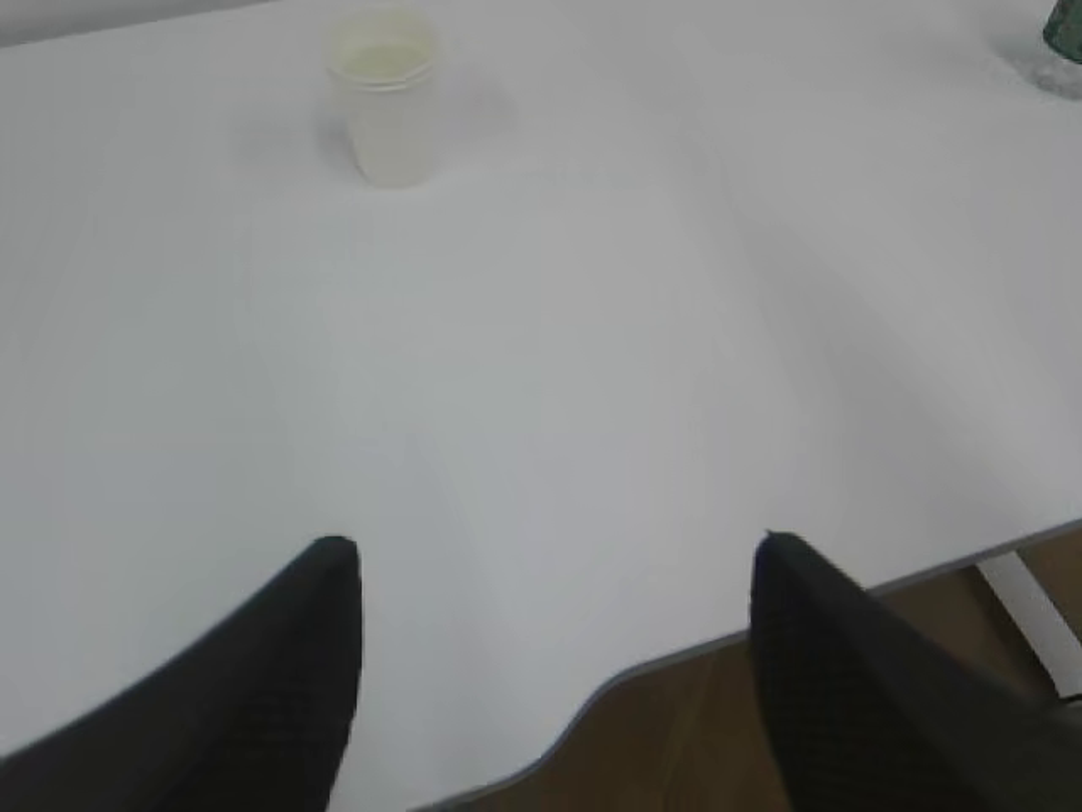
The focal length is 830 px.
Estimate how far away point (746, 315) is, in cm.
47.1
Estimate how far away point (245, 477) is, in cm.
41.1
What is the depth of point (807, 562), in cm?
10.7
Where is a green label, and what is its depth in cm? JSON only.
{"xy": [1069, 41], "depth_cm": 59.9}
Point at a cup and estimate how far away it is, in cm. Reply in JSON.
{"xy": [381, 49], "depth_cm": 50.0}
